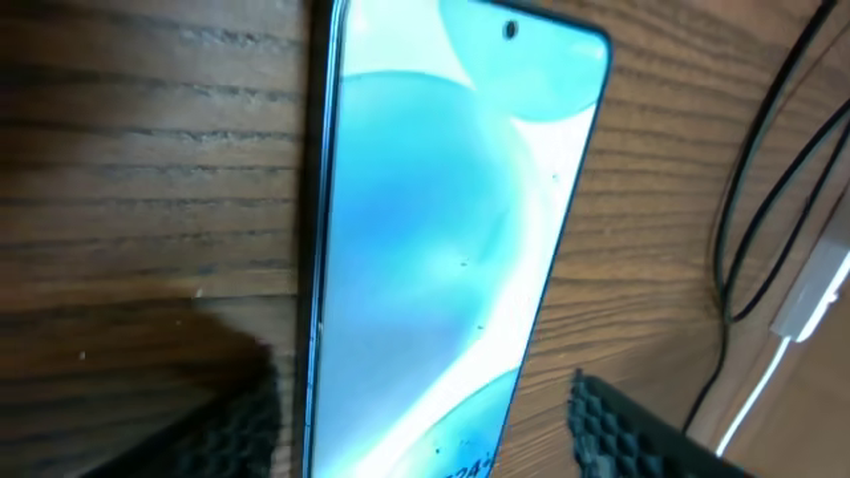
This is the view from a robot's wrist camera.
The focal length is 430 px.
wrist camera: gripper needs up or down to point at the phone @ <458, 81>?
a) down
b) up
b
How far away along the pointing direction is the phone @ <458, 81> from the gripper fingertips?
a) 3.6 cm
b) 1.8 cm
b
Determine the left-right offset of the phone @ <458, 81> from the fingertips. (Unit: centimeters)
0.7 cm right
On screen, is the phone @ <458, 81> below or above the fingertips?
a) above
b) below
a
